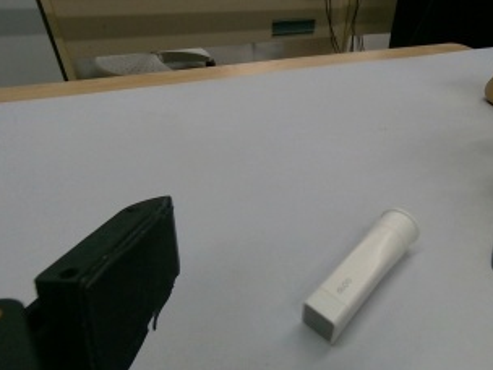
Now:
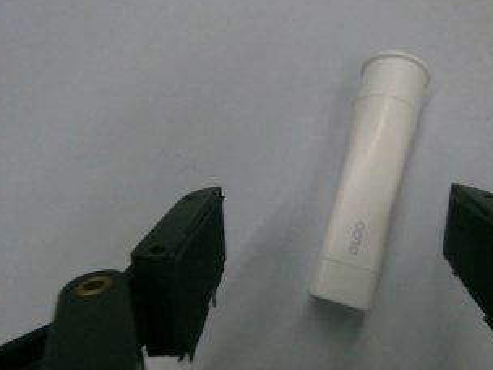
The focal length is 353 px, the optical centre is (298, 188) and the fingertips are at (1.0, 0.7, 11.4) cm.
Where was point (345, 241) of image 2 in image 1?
[337, 284]
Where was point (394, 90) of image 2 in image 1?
[397, 227]
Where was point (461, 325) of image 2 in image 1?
out of view
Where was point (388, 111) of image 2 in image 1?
[390, 236]
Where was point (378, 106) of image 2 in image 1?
[385, 231]
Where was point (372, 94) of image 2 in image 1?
[383, 224]
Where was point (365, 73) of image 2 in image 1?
[382, 217]
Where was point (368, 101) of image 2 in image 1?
[379, 227]
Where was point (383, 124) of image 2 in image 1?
[383, 240]
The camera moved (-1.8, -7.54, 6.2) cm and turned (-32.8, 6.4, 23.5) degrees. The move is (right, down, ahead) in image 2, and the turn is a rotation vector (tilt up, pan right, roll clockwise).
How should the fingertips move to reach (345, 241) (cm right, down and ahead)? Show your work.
Same point in image 1: (337, 284)
Lens distortion: small
Without the rotation = (337, 284) rotated by (32.8, -6.4, -23.5) degrees = (291, 66)
Disparity in y = 66 - 241 = -175 px
Pixels from centre = 66 - 188 = -122 px
Depth = (focal length * move down - pixels from centre * move ahead) / disparity = (353 * (-7.54) - (-122) * 6.2) / (-175) = (-2661.62 - (-756.4)) / (-175) = -1905.22 / (-175) = 10.9 cm
Right of the camera = (x - centre x) * depth / focal length = (345 - 298) * 10.9 / 353 = 1.5 cm
Down from the camera = (y - centre y) * depth / focal length = (241 - 188) * 10.9 / 353 = 1.6 cm
From the fingertips = (right, down, depth) - fingertips = (1.5, 1.6, 10.9) - (1.0, 0.7, 11.4) = (0.5, 0.9, -0.5) cm
Between the fingers? yes
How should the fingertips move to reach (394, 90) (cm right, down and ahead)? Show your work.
Same point in image 1: (397, 227)
Lens distortion: small
Without the rotation = (397, 227) rotated by (32.8, -6.4, -23.5) degrees = (329, -22)
Disparity in y = -22 - 90 = -112 px
Pixels from centre = -22 - 188 = -210 px
Depth = (focal length * move down - pixels from centre * move ahead) / disparity = (353 * (-7.54) - (-210) * 6.2) / (-112) = (-2661.62 - (-1302)) / (-112) = -1359.62 / (-112) = 12.1 cm
Right of the camera = (x - centre x) * depth / focal length = (394 - 298) * 12.1 / 353 = 3.3 cm
Down from the camera = (y - centre y) * depth / focal length = (90 - 188) * 12.1 / 353 = -3.4 cm
From the fingertips = (right, down, depth) - fingertips = (3.3, -3.4, 12.1) - (1.0, 0.7, 11.4) = (2.3, -4.1, 0.7) cm
Between the fingers? no
